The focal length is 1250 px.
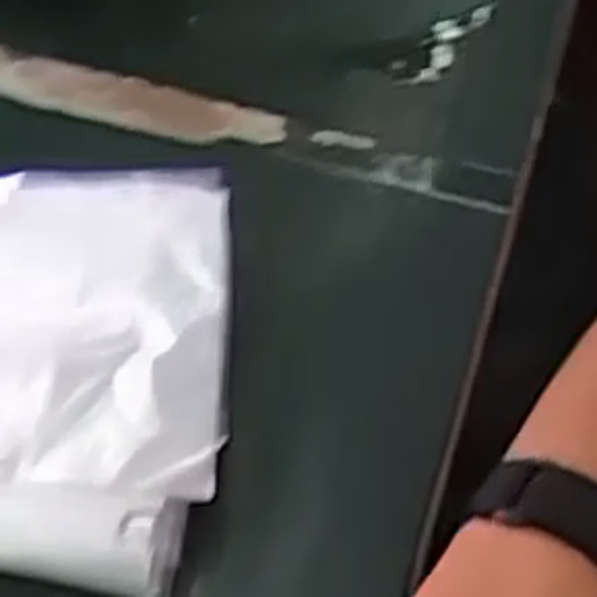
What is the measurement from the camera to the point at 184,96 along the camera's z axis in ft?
1.97

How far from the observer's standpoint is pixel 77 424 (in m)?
0.45

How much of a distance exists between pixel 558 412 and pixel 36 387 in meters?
0.19

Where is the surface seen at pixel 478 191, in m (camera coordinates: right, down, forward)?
(0.083, -0.050, 0.581)

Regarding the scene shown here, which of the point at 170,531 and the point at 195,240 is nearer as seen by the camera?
the point at 170,531

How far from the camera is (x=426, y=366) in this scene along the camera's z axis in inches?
21.56

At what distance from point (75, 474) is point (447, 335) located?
0.606 feet

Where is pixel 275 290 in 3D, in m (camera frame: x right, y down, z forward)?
(-0.010, -0.004, 0.554)

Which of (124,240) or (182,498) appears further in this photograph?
(124,240)

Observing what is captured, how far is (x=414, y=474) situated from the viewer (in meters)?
0.53

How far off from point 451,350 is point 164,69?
0.20 m

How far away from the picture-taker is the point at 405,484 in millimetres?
530

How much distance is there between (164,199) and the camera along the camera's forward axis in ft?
1.68

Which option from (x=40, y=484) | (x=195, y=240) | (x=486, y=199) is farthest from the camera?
(x=486, y=199)

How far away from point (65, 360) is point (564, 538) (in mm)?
188

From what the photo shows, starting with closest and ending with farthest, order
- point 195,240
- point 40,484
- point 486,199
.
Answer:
point 40,484, point 195,240, point 486,199

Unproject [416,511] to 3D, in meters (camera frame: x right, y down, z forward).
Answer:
(0.048, 0.087, 0.526)

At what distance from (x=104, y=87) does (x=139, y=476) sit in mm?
232

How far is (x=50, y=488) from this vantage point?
0.45 meters

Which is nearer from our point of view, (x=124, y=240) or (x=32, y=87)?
(x=124, y=240)

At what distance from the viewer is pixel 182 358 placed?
1.575ft

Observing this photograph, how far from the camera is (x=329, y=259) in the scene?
0.56 metres

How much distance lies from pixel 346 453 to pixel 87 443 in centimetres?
12.8
